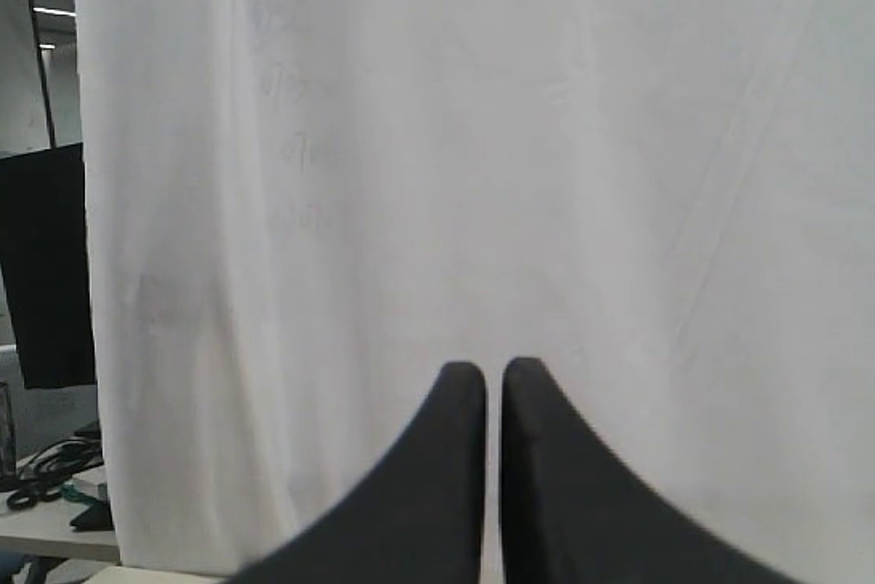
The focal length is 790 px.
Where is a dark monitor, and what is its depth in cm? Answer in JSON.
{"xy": [36, 267], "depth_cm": 129.8}
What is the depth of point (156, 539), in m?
0.933
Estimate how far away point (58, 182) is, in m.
1.273
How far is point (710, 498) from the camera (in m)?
0.706
